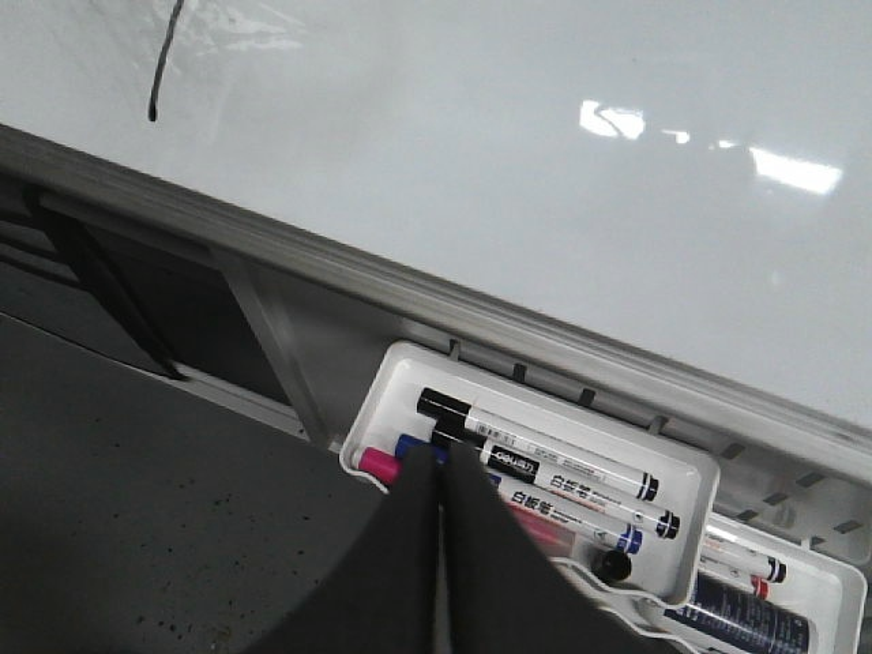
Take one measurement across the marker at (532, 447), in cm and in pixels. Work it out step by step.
Physical span ≈ 14.5 cm
Edges: (417, 402), (655, 495)
Apparent span = √((655 - 417)² + (495 - 402)²) = 256 px
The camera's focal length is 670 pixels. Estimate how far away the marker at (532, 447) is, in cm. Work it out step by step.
Distance = focal length × physical span / apparent span = 670 × 14.5 / 256 = 37.9 cm
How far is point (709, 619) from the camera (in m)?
0.397
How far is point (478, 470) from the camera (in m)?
0.103
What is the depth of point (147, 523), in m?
1.033
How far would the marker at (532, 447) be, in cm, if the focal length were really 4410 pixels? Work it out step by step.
Distance = focal length × physical span / apparent span = 4410 × 14.5 / 256 = 249.8 cm
